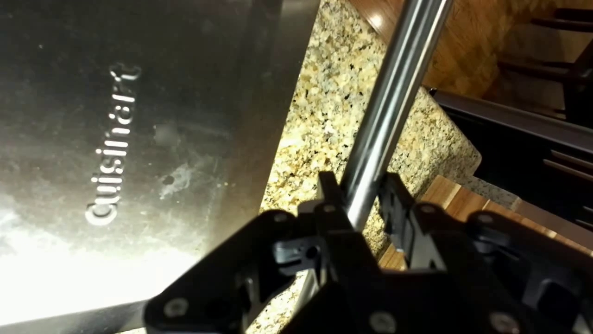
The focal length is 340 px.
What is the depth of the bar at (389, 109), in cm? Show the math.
True size ≈ 1.8 cm
Opposite edges: (369, 102), (407, 116)
Size in the image = sqrt((407 - 369)^2 + (116 - 102)^2) = 40 px
Depth = focal length * true size / size in the image = 340 * 1.8 / 40 = 15.3 cm
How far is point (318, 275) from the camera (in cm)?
12.2
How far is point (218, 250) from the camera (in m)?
0.102
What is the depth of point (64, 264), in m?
0.192
